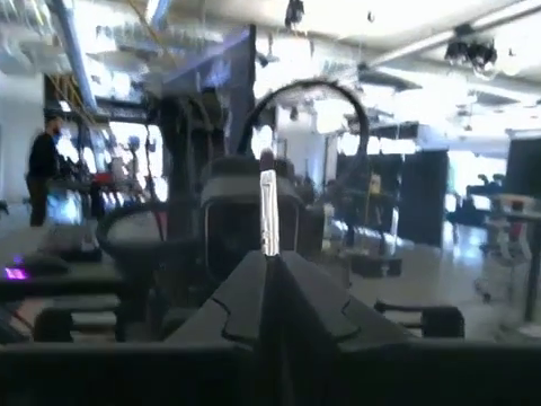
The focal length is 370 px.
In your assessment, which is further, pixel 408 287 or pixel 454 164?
pixel 454 164

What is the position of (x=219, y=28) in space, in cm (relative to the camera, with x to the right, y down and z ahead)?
(-59.3, -198.5, 412.4)

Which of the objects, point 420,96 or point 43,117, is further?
point 420,96

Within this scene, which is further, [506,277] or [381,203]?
[381,203]

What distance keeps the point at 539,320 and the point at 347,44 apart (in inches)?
138.24

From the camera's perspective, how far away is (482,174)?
4496mm

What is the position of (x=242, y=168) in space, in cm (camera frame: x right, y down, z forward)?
(-1.8, -2.1, 22.9)

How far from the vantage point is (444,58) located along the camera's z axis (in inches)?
178.42

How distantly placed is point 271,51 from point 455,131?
99.10 inches

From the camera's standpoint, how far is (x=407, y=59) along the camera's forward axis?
465.6 cm

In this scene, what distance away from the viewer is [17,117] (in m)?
3.993

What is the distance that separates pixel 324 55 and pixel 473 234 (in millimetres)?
2776

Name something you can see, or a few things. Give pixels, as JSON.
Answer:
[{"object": "brush", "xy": [268, 230]}]

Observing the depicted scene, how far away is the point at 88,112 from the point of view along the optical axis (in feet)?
13.802

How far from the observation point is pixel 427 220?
15.458ft

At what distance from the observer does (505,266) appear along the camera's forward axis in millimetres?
3835

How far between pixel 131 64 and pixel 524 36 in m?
4.347

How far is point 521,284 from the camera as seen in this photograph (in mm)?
3617
